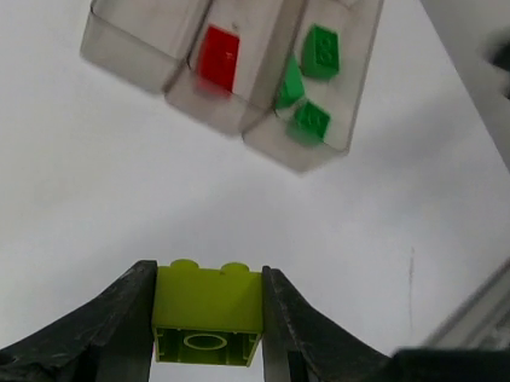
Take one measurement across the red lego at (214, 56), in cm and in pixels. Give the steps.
True span ≈ 3.4 cm
Edges: (199, 54), (236, 61)
Span in pixels = sqrt((236 - 199)^2 + (61 - 54)^2) = 38 px
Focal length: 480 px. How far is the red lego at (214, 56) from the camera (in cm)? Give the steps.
Distance from the camera = focal length * true span / span in pixels = 480 * 3.4 / 38 = 42.9 cm
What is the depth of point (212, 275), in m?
0.137
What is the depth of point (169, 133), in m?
0.409
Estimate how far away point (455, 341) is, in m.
0.520
